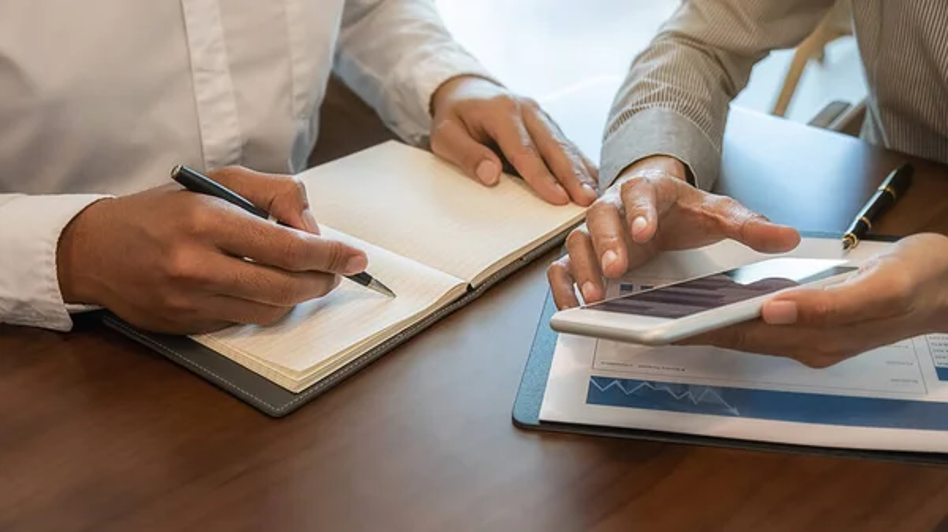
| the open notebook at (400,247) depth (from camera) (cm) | 99.5 |
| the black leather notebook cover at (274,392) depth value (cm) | 85.6 |
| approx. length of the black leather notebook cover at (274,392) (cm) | 26.6 |
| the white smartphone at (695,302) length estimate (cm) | 15.9 |
